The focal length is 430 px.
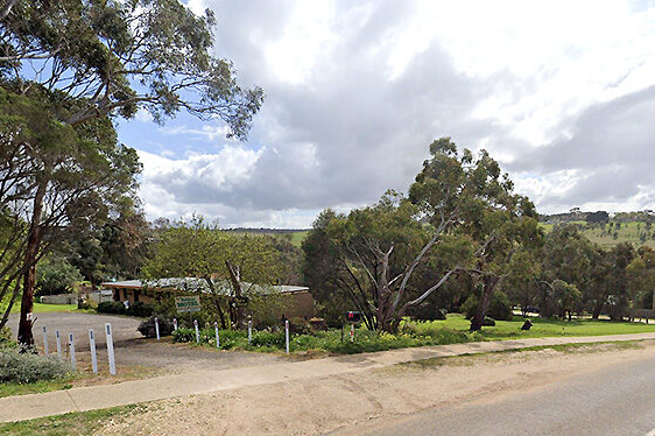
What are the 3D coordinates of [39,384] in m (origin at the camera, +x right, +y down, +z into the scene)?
(-6.29, 3.62, 9.33)

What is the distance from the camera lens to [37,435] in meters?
6.19

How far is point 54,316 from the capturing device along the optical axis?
1394 inches

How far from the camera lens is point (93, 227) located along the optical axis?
15585 mm

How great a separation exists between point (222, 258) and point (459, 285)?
2444cm

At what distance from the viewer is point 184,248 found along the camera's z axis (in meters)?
18.9

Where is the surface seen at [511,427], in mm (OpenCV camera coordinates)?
(3016, 3439, 7083)

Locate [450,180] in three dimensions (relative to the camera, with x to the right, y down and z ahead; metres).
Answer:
(5.74, -1.76, 20.24)

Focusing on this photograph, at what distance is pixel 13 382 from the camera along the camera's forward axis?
9.52m

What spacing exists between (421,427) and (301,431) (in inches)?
77.7

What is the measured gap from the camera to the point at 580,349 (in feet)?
52.7

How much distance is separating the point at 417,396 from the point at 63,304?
51.4 metres

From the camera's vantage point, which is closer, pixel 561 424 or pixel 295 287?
pixel 561 424

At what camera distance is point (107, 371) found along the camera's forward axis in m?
11.0

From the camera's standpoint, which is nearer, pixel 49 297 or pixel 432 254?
pixel 432 254

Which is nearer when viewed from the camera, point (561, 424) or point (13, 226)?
point (561, 424)

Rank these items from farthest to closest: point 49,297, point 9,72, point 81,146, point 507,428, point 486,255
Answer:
1. point 49,297
2. point 486,255
3. point 9,72
4. point 81,146
5. point 507,428

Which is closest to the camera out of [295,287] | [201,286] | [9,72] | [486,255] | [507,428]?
[507,428]

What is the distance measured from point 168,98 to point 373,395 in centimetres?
1163

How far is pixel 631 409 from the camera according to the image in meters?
8.15

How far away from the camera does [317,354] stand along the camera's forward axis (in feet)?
41.6

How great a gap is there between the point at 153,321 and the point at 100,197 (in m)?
7.65

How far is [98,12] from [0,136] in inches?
195
